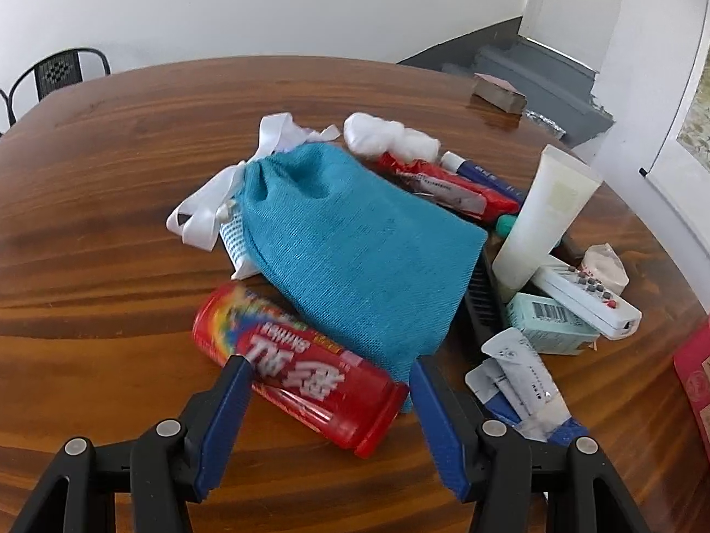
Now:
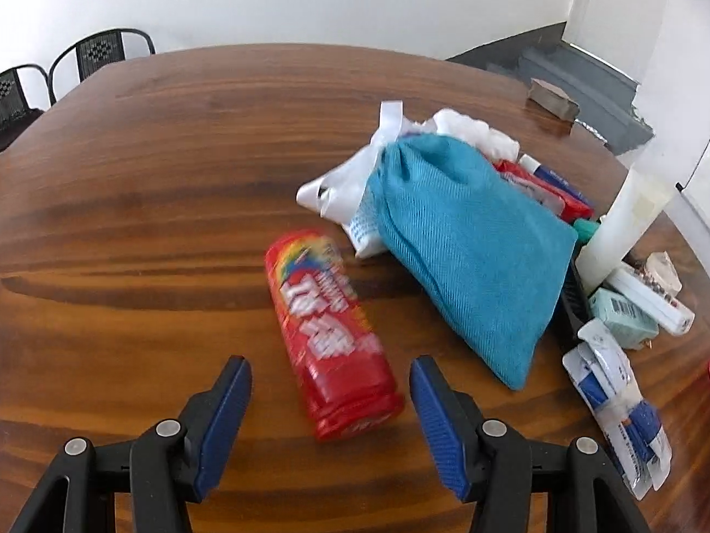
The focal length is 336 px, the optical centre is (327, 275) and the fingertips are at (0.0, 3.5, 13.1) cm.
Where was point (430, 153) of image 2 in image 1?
[296, 166]
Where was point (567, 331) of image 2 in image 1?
[474, 345]
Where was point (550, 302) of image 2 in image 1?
[441, 314]
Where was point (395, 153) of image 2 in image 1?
[254, 171]
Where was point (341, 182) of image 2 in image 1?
[196, 207]
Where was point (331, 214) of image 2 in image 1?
[190, 240]
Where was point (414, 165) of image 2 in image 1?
[271, 181]
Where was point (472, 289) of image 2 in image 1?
[339, 306]
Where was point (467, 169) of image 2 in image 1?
[331, 179]
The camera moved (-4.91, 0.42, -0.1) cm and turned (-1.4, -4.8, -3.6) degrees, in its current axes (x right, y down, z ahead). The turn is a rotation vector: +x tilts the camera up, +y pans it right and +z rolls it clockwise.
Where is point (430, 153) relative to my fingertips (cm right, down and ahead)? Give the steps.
In image 1: (296, 166)
Lens distortion: too large to triangulate
Estimated depth ≈ 15.6 cm
Right of the camera ≈ 5.2 cm
Down from the camera ≈ -6.2 cm
Offset = (right, down, depth) − fingertips = (5.2, -6.2, 15.6) − (0.0, 3.5, 13.1) = (5.2, -9.7, 2.5) cm
Between the fingers? no
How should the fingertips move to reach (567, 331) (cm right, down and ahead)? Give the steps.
In image 1: (474, 345)
Lens distortion: too large to triangulate
Estimated depth ≈ 15.1 cm
Right of the camera ≈ 13.5 cm
Down from the camera ≈ 3.1 cm
Offset = (right, down, depth) − fingertips = (13.5, 3.1, 15.1) − (0.0, 3.5, 13.1) = (13.5, -0.4, 2.0) cm
Between the fingers? no
